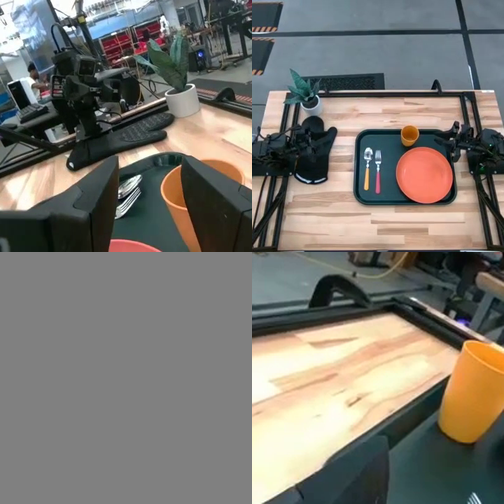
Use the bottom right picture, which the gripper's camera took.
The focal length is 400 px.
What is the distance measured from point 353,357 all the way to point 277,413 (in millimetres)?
187

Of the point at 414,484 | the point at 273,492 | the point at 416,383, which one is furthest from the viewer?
the point at 416,383

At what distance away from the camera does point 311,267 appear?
400.7 cm

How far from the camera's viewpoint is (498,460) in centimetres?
44.2

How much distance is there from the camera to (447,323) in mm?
834

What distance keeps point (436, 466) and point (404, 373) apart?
19.9 cm

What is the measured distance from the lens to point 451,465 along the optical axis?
40.3 centimetres

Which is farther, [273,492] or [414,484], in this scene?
[414,484]

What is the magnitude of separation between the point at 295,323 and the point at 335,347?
6.0cm

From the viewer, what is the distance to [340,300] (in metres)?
0.720

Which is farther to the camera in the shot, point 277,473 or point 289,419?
point 289,419

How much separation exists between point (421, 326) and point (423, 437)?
39.2 centimetres

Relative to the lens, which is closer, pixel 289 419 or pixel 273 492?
pixel 273 492

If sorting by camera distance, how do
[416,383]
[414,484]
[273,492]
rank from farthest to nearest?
[416,383] > [414,484] > [273,492]

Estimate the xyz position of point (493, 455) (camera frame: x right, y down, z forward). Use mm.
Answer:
(134, 90, 450)

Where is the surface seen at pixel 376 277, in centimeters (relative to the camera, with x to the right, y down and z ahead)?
(-0.2, -105.4, 427.0)

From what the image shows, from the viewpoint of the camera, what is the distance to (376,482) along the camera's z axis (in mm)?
92

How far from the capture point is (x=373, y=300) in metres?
0.747

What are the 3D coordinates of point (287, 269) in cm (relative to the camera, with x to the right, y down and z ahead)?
(-76.6, -93.8, 366.0)

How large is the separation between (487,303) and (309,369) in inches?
68.84

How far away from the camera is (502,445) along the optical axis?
47.8 centimetres

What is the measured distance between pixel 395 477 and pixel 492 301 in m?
1.884

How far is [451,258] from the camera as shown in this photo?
13.567ft
